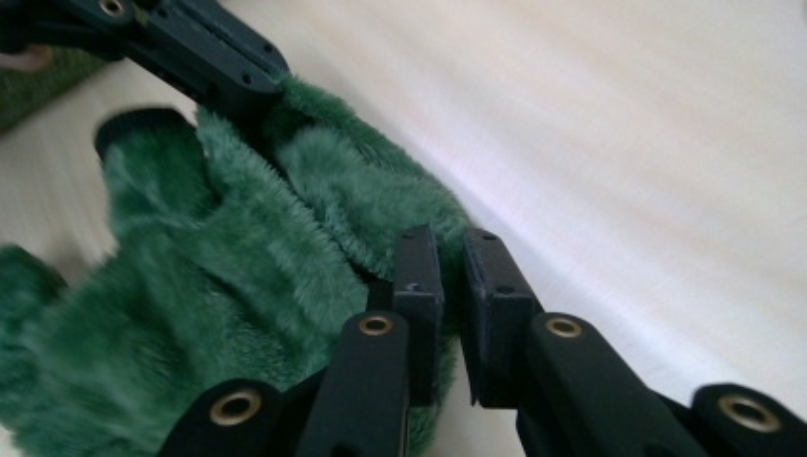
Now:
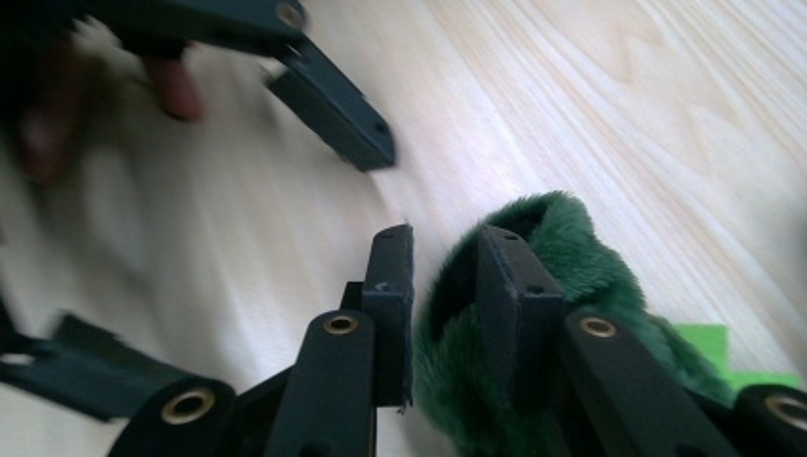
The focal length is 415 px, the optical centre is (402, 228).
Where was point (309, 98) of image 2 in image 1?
moved
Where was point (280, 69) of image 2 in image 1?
moved
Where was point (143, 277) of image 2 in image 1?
out of view
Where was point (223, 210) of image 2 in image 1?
out of view
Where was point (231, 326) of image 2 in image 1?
out of view
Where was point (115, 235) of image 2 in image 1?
out of view
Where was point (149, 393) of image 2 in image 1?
on the gripper
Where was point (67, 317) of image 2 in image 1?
on the gripper
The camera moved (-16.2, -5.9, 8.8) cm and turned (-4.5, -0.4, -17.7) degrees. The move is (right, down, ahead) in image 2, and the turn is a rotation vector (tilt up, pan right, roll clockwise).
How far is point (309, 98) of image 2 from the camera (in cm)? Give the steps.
Same point in image 1: it moved, so can't triangulate
Depth by eye ~ 11.6 cm
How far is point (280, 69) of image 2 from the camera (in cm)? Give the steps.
Same point in image 1: it moved, so can't triangulate
Depth by eye ~ 11.1 cm
